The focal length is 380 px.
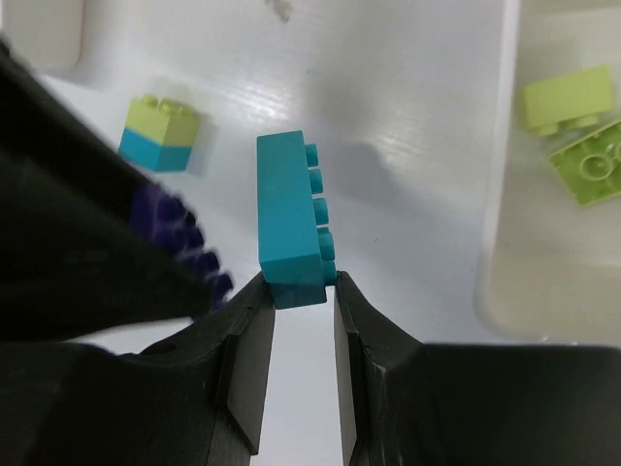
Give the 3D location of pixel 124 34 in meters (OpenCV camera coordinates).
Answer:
(-0.138, -0.139, 0.268)

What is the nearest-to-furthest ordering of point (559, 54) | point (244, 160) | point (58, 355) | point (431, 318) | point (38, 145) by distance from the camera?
1. point (58, 355)
2. point (38, 145)
3. point (559, 54)
4. point (431, 318)
5. point (244, 160)

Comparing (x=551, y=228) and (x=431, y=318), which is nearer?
(x=551, y=228)

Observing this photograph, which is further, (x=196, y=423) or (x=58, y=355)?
(x=196, y=423)

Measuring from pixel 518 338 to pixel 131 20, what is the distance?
32.8 cm

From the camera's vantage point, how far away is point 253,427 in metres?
0.10

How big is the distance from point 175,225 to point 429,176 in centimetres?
14.9

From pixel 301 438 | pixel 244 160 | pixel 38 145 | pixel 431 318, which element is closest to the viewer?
pixel 38 145

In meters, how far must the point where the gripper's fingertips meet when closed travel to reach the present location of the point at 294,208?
0.03

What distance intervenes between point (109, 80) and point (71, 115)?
19.6cm

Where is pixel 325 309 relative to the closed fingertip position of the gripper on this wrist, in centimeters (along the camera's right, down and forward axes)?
(1.0, 3.4, 10.8)

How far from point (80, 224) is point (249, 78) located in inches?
6.95

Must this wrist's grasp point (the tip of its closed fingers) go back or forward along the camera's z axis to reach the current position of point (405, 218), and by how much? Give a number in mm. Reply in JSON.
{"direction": "forward", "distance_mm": 80}

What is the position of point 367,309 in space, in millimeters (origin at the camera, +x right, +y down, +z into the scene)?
(13, 21, 102)

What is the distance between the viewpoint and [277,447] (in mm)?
292

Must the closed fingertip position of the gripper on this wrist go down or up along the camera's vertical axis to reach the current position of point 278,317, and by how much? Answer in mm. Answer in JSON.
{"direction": "down", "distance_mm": 43}

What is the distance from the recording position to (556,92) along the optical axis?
165 mm

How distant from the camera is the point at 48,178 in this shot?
9.2 centimetres

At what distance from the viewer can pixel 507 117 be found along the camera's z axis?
20.1 cm

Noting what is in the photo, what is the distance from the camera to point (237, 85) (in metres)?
0.25

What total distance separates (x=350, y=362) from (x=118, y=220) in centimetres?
8.0

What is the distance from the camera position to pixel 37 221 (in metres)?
0.09

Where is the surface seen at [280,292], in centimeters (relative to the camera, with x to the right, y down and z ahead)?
(-1.3, 2.1, 13.1)

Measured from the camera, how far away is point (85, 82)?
286 millimetres

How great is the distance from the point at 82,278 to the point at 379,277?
0.17m

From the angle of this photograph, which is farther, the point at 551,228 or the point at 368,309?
the point at 551,228

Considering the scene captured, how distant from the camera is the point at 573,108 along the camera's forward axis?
0.16m
